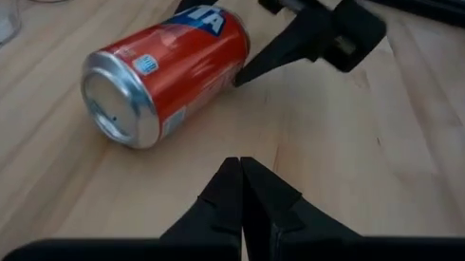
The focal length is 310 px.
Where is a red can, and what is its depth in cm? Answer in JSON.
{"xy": [153, 76], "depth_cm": 16.9}
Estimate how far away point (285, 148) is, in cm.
23.3
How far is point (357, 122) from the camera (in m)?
0.272
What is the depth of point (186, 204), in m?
0.185
